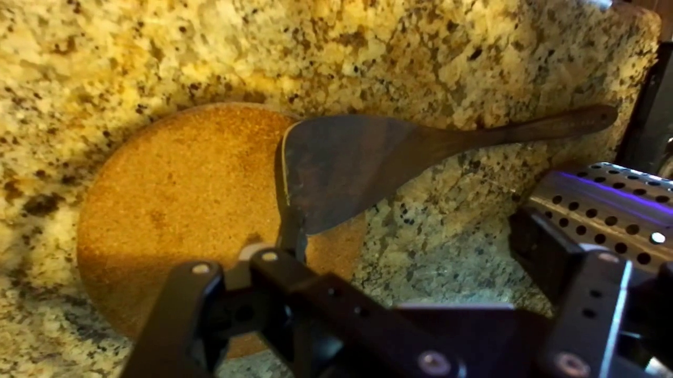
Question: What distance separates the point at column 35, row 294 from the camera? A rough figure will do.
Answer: Roughly 9 inches

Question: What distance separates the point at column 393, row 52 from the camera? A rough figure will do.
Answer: Roughly 10 inches

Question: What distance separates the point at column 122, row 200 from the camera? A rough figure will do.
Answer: Roughly 8 inches

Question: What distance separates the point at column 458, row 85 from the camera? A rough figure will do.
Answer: Roughly 11 inches

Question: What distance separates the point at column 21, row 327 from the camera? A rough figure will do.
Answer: Roughly 9 inches

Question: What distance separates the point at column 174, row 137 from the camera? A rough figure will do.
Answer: Roughly 8 inches

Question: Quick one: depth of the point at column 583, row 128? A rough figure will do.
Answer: Roughly 13 inches

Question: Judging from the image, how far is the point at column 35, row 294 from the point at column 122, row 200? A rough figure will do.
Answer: Roughly 3 inches

